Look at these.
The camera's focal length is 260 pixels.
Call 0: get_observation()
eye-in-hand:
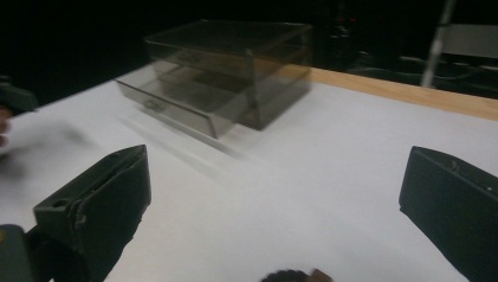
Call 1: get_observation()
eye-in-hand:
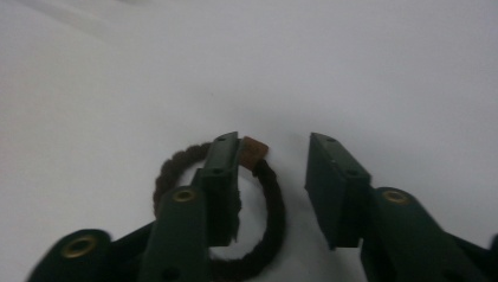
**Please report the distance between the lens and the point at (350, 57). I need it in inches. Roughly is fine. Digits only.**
6

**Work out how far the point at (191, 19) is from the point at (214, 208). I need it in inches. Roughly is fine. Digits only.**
6

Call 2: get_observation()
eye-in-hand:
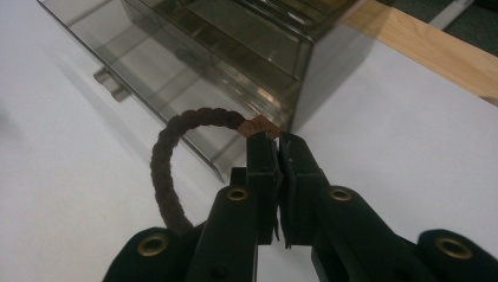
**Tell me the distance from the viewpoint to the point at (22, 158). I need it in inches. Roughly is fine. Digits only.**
9

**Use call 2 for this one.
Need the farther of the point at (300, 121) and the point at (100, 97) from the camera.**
point at (100, 97)

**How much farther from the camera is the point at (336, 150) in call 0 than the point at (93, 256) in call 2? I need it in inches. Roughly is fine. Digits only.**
5

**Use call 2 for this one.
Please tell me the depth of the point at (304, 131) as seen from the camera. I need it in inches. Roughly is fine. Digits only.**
9

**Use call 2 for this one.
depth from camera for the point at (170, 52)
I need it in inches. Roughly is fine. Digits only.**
11

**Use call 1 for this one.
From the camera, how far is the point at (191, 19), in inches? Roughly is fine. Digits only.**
7

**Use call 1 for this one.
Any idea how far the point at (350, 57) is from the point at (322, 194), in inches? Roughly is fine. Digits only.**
4

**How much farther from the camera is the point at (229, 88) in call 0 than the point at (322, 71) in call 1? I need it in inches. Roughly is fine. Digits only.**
7

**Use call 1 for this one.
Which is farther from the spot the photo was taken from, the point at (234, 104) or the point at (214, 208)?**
point at (234, 104)

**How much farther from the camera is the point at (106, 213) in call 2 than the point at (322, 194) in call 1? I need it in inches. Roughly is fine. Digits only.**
4

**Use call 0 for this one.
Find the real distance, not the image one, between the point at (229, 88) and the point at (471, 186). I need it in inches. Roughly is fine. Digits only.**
12

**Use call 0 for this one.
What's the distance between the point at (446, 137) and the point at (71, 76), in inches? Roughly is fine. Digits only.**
28

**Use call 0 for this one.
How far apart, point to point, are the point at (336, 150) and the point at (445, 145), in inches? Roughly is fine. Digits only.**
4

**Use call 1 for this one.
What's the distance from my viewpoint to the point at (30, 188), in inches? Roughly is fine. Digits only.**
5

